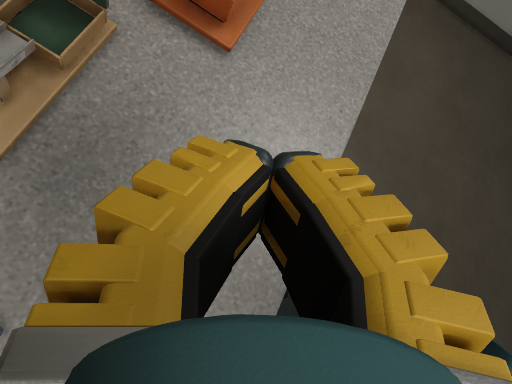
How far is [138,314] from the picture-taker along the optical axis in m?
0.062

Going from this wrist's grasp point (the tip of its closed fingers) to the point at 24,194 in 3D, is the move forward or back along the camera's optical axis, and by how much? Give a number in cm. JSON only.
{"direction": "forward", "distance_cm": 36.9}

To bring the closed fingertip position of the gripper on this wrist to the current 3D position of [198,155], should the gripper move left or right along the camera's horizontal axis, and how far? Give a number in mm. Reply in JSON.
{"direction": "left", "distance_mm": 18}

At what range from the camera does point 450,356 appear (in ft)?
0.212

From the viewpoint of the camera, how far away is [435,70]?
2.236m

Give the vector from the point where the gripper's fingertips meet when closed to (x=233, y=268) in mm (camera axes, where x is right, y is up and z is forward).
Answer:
(-35, -106, 432)

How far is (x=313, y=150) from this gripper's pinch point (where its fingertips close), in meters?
0.554

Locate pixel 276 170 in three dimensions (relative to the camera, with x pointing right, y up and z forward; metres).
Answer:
(0.006, 0.006, 0.110)

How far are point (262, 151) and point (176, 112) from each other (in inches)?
20.05

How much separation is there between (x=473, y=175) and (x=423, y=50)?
78.9 centimetres

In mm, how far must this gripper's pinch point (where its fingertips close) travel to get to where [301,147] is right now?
545

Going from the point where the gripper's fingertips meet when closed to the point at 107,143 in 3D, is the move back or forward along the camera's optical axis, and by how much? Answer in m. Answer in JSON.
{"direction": "forward", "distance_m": 0.423}

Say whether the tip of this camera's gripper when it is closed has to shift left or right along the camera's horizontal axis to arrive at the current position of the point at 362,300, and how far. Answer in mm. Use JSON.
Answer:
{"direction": "right", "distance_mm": 18}

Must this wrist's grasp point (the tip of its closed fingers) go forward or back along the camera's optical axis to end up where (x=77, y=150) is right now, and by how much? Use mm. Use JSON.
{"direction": "forward", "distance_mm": 407}

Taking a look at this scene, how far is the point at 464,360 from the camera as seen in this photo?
65mm

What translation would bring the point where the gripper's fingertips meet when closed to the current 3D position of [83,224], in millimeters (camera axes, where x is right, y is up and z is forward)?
(-229, -38, 382)

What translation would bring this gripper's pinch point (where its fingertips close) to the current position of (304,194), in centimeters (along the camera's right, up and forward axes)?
(1.0, 0.3, -1.7)

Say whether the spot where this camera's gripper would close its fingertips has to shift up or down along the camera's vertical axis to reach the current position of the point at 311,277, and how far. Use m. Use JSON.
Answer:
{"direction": "down", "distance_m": 0.017}

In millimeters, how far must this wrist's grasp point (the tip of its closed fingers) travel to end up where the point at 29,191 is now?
473

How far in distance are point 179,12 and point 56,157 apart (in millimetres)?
307
